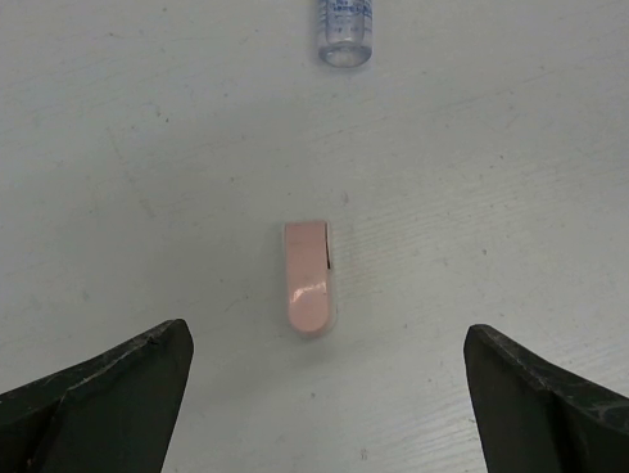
remaining stroke from fingertips to the small bottle:
221 millimetres
remaining stroke from fingertips to the pink eraser:
79 millimetres
the small bottle lateral offset relative to the gripper:
Right 4 millimetres
end effector lateral offset to the pink eraser:
Left 14 millimetres
